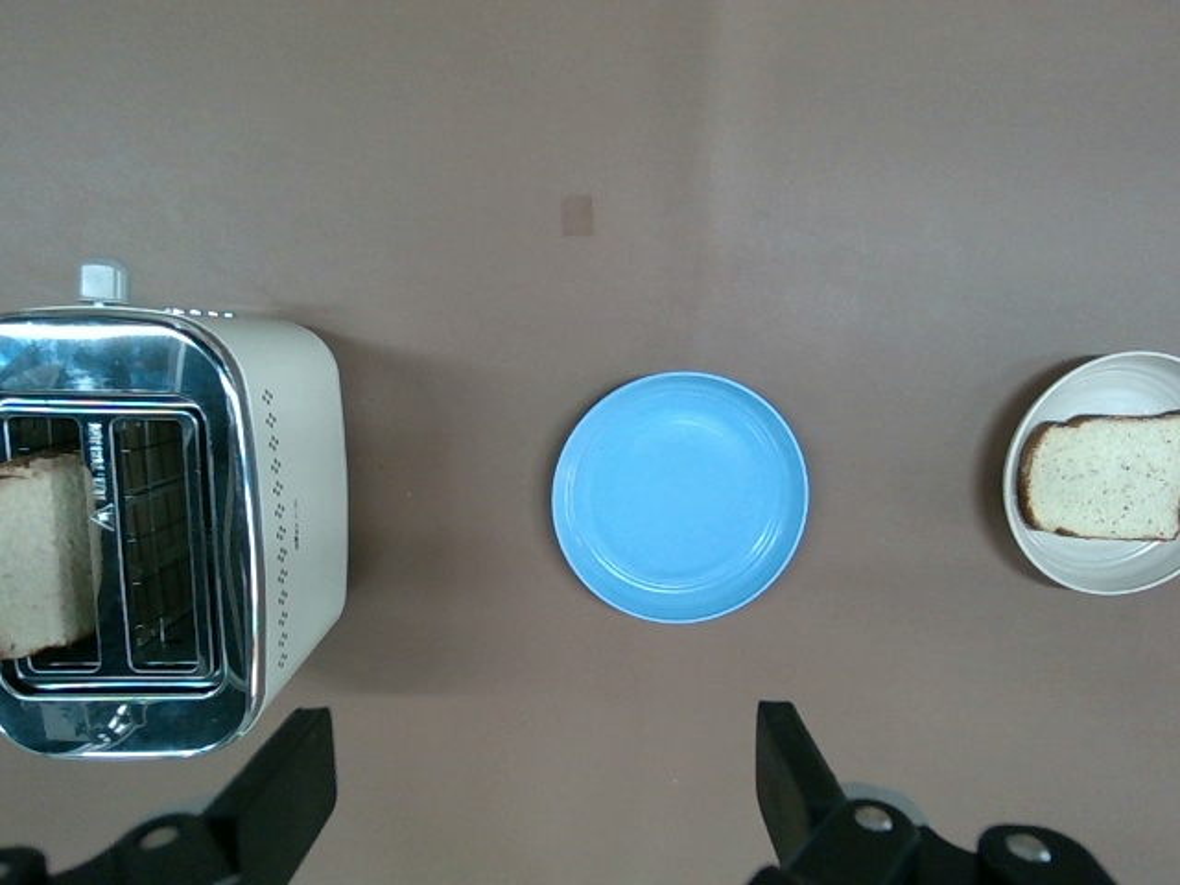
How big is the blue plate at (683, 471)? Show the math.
True size ≈ 19.9 cm
Opposite edges: (552, 497), (808, 497)
Apparent size = 808 - 552 = 256 px
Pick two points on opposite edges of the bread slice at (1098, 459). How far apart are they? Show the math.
True size ≈ 9.8 cm
Opposite edges: (1098, 417), (1098, 537)
Apparent size = 537 - 417 = 120 px
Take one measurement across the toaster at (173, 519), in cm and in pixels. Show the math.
True size ≈ 24.7 cm
Opposite edges: (173, 308), (173, 756)
Apparent size = 756 - 308 = 448 px
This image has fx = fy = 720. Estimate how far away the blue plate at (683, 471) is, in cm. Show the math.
Depth = focal length * true size / apparent size = 720 * 19.9 / 256 = 56.0 cm
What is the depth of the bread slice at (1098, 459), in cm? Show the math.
Depth = focal length * true size / apparent size = 720 * 9.8 / 120 = 58.8 cm
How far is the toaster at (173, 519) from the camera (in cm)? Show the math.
Depth = focal length * true size / apparent size = 720 * 24.7 / 448 = 39.7 cm
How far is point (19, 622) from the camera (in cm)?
35.5
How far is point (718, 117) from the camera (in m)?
0.53
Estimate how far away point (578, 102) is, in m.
0.52
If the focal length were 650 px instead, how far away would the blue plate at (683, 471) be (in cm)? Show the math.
Depth = focal length * true size / apparent size = 650 * 19.9 / 256 = 50.5 cm
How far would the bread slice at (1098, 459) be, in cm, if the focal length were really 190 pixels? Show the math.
Depth = focal length * true size / apparent size = 190 * 9.8 / 120 = 15.5 cm
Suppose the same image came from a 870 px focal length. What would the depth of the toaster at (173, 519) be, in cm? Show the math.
Depth = focal length * true size / apparent size = 870 * 24.7 / 448 = 48.0 cm
